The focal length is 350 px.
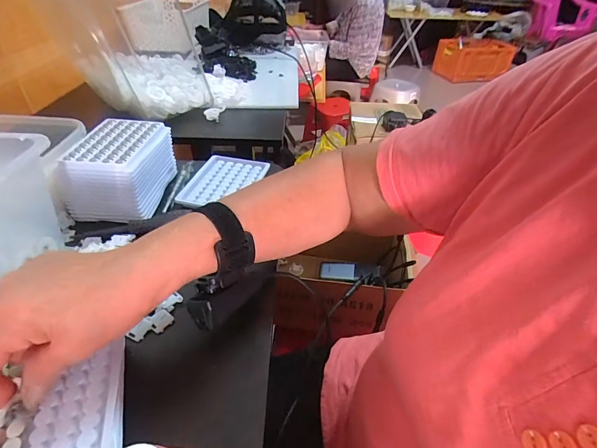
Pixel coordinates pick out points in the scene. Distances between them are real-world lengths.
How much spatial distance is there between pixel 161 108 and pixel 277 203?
0.453m

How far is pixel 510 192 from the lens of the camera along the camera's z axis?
221mm

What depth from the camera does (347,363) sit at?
0.468 m

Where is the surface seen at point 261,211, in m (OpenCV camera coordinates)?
(-0.032, -0.011, 0.303)

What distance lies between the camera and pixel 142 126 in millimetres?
477

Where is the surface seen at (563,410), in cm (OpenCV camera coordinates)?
(13.4, 9.4, 17.4)

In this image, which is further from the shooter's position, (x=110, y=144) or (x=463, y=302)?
(x=110, y=144)

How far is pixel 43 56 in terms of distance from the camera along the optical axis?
66.3 centimetres

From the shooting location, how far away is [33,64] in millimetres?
669

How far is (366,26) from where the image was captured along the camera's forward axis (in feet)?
7.559

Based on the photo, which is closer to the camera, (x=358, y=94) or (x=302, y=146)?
(x=302, y=146)

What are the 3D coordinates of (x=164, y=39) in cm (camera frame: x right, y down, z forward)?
(-41.4, -57.2, 107.1)

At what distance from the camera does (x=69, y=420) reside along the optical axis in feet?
0.784

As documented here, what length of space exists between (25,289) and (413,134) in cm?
30.2

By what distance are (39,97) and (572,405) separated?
1.052 meters

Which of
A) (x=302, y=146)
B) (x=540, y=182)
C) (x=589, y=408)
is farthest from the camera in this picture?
(x=302, y=146)

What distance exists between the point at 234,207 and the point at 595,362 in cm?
25.1

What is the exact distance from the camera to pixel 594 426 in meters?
0.163

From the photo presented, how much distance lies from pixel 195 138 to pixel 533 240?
0.568 m

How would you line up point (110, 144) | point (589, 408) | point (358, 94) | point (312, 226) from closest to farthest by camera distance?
point (589, 408)
point (312, 226)
point (110, 144)
point (358, 94)

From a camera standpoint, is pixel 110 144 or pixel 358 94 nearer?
pixel 110 144

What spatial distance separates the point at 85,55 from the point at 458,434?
0.731 metres

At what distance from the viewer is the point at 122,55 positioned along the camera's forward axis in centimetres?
86.7
